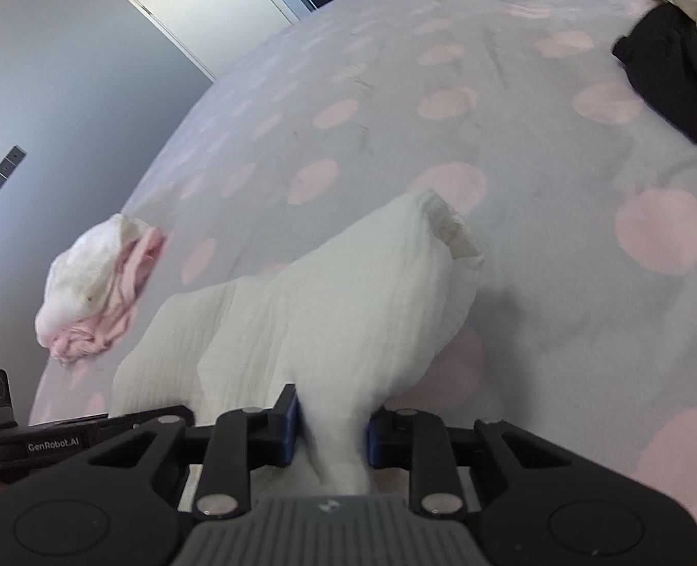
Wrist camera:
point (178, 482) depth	0.068 meters
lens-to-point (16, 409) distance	1.205 meters
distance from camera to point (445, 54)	0.457 meters
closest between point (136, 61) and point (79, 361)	point (79, 361)
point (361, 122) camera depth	0.455 meters
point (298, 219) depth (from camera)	0.402 meters
